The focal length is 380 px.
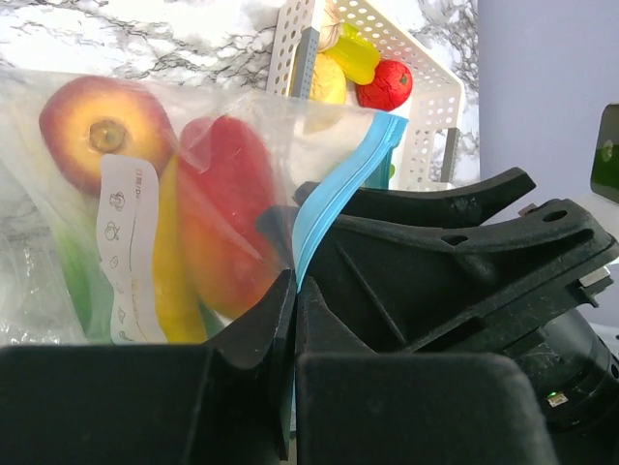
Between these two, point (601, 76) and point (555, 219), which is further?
point (601, 76)

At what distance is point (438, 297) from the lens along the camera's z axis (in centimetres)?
14.4

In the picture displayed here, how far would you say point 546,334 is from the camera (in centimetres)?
15.1

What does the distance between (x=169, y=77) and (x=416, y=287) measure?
303mm

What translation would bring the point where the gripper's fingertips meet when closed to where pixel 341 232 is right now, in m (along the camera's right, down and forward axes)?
(0.018, -0.020, 0.005)

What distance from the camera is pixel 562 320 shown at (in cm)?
15.4

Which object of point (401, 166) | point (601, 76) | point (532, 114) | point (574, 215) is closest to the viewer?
point (574, 215)

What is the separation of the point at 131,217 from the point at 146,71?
0.686 feet

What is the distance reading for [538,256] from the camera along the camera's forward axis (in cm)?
12.9

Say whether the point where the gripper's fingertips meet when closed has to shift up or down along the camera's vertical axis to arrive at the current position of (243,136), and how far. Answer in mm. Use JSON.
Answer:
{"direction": "up", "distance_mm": 66}

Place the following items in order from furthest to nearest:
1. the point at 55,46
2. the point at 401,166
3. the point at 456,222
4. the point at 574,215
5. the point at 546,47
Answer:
the point at 546,47 > the point at 401,166 > the point at 55,46 > the point at 456,222 > the point at 574,215

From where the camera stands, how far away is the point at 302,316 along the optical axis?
98 millimetres

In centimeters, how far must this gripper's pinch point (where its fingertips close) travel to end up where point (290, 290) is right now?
2.8

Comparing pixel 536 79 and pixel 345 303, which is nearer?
pixel 345 303

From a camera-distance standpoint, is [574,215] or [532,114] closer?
[574,215]

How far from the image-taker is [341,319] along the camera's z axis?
0.531 feet

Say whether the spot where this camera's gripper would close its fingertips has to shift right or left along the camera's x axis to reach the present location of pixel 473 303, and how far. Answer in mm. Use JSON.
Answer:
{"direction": "right", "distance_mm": 64}

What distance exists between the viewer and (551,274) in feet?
0.403

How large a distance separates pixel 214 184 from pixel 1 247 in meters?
0.205

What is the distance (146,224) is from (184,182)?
0.091 ft

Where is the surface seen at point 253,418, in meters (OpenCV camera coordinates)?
(-0.009, 0.028, 0.057)

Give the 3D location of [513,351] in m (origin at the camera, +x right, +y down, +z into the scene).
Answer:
(0.080, 0.045, 0.149)

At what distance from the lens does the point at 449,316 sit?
0.139 metres

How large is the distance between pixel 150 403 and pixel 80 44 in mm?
350

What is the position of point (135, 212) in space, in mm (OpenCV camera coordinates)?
(-82, -11, 176)

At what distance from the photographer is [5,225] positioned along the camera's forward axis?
26.6cm

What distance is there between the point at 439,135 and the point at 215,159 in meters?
0.538
